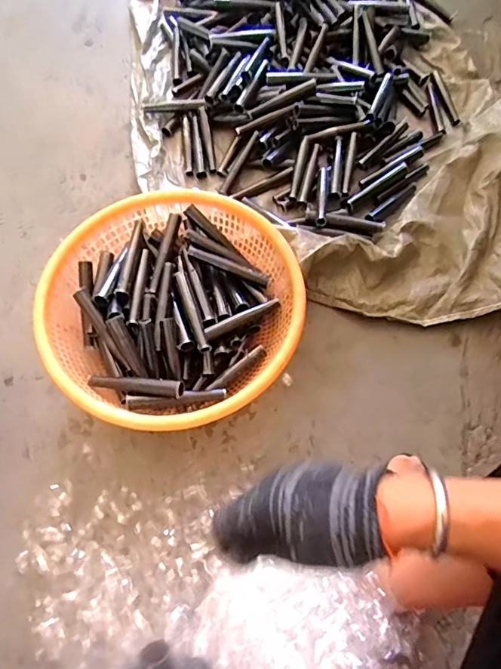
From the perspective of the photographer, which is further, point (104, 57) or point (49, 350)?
point (104, 57)

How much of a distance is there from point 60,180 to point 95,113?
195 millimetres

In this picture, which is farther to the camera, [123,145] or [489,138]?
[123,145]

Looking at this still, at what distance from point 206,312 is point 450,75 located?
2.648ft

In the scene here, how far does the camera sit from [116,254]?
83.0 centimetres

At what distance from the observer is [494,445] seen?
0.765 m

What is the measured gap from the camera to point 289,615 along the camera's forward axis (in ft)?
1.710

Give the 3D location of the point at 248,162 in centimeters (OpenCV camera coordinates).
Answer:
(-0.4, -35.1, 97.3)

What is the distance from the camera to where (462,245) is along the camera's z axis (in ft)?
2.906

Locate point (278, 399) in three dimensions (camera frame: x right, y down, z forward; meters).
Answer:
(0.047, 0.108, 0.789)

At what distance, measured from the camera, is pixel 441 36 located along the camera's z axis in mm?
1075

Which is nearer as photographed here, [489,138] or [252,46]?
[489,138]

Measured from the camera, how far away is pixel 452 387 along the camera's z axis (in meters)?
0.799

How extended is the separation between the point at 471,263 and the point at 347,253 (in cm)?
22.8

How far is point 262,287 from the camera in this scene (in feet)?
2.659

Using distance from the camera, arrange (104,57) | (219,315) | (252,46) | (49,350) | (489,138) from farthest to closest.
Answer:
(104,57)
(252,46)
(489,138)
(219,315)
(49,350)

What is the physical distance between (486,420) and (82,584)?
66.1cm

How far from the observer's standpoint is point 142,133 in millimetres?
1002

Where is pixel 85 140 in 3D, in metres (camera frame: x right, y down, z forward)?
(-0.355, -0.417, 1.027)

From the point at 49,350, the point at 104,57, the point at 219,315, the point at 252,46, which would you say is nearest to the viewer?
the point at 49,350

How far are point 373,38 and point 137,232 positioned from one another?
65.9 centimetres

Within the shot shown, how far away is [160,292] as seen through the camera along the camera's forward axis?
776 millimetres

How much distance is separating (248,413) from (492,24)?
1.084 meters
